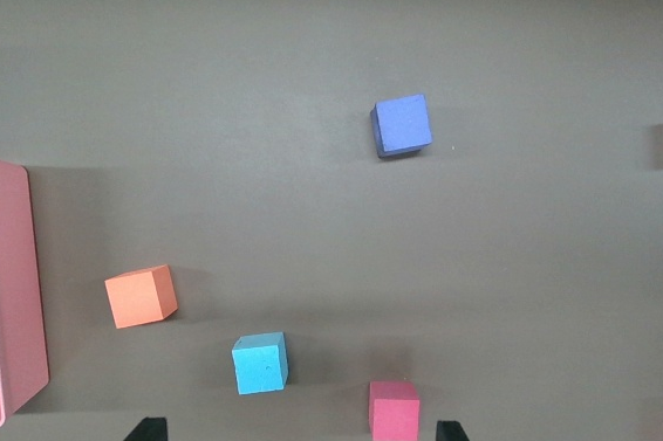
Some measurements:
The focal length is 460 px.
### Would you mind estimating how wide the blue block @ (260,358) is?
~6.5 cm.

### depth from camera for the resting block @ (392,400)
~57.8 cm.

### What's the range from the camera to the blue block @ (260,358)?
~56.5 cm.

